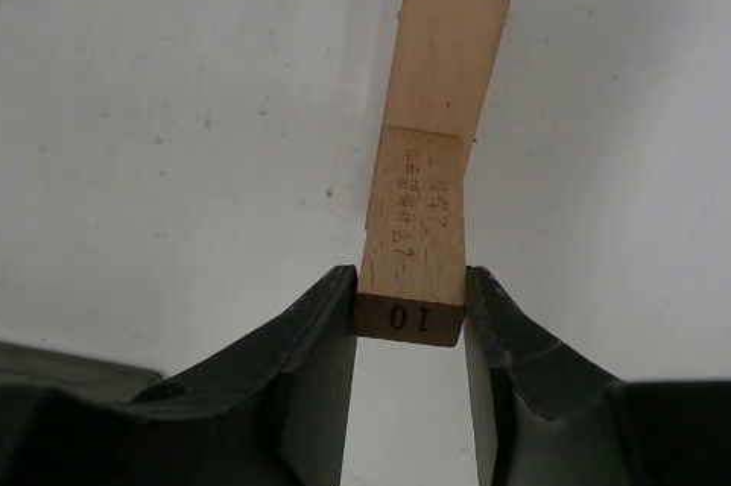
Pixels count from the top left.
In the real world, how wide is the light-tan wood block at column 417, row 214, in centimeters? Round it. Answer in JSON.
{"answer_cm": 2}

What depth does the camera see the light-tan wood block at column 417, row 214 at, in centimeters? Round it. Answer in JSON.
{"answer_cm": 15}

